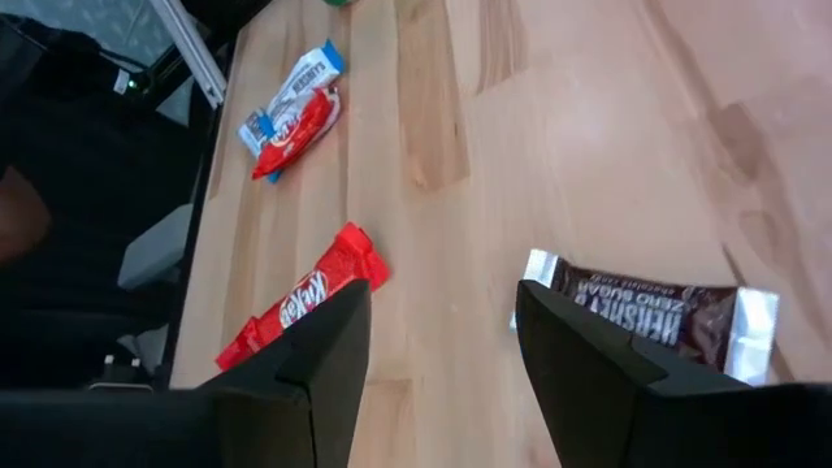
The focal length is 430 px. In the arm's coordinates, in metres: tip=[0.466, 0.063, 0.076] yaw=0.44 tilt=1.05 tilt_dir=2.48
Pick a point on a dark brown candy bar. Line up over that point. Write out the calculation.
Dark brown candy bar: pixel (711, 323)
Spot straight below the gripper: (561, 357)
Gap right in the image ≈ 0.051 m
Gap up in the image ≈ 0.002 m
Image right, in the arm's axes = (cos(yaw), sin(yaw)) = (cos(0.44), sin(0.44)) = (0.905, 0.426)
Image up, in the arm's axes = (-sin(yaw), cos(yaw)) = (-0.426, 0.905)
Move = gap right × image right + gap up × image up = 0.051 × (0.905, 0.426) + 0.002 × (-0.426, 0.905) = (0.045, 0.024) m
Target = tip + move = (0.466, 0.063) + (0.045, 0.024) = (0.511, 0.087) m
Distance to move = √(0.045² + 0.024²) = 0.051 m
Lined up to begin with (within 0.02 m)? 0.051 ≥ 0.02, so no
